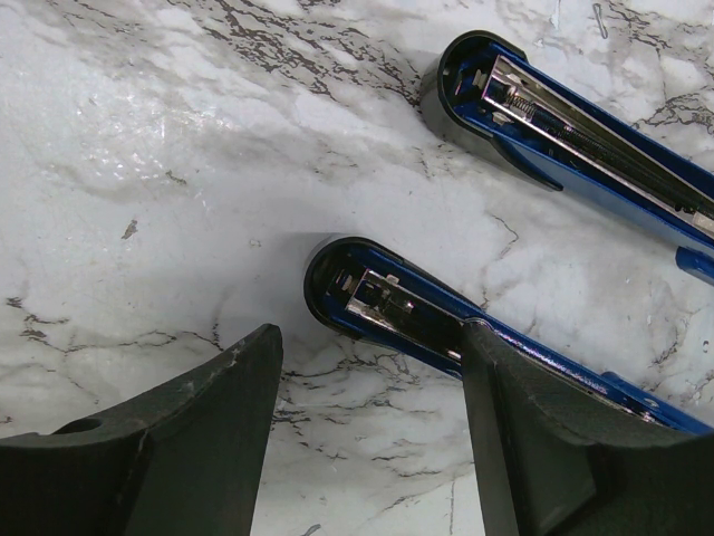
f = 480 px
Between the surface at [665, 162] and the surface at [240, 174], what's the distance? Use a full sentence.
distance from the surface at [665, 162] to the surface at [240, 174] is roughly 0.140 m
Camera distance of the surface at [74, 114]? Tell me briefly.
The surface at [74, 114] sits 0.135 m from the camera.
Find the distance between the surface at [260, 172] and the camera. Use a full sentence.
The distance from the camera to the surface at [260, 172] comes out to 0.149 m.
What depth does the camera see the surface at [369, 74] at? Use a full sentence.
As far as I can tell, the surface at [369, 74] is 0.151 m from the camera.
